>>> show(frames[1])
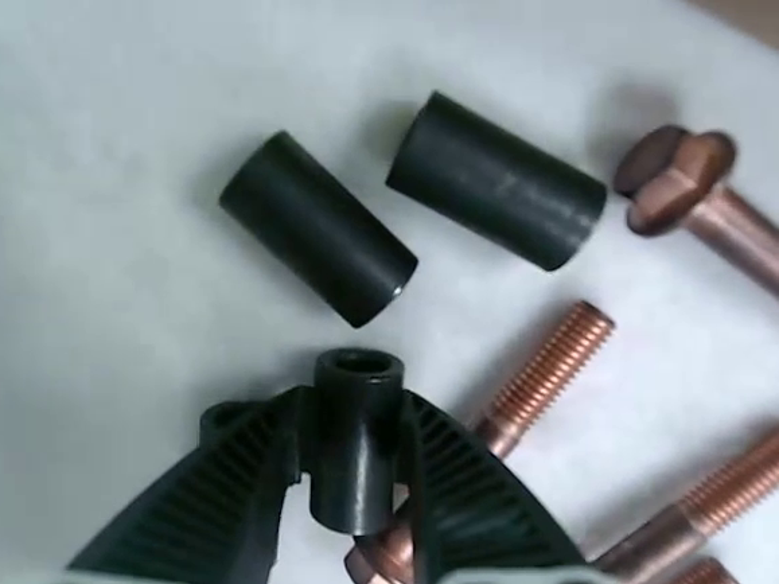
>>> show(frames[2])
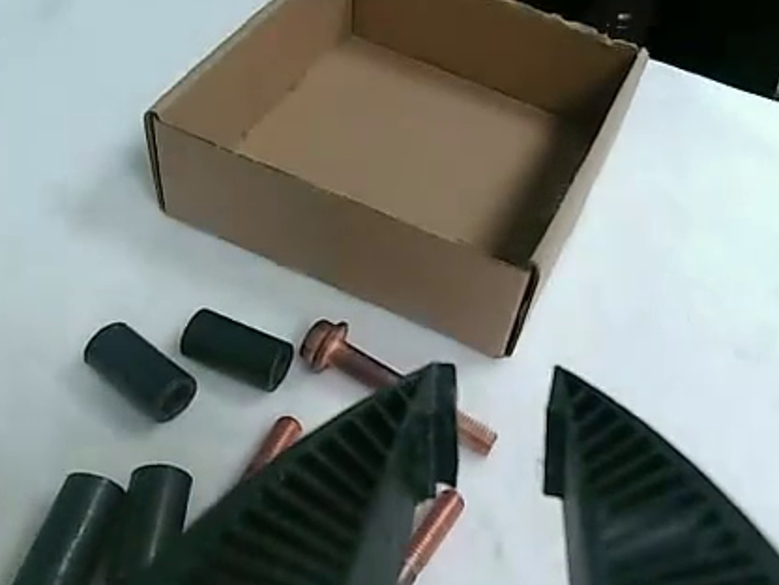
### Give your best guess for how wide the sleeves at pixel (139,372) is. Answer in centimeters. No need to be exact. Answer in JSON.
{"estimate_cm": 2}

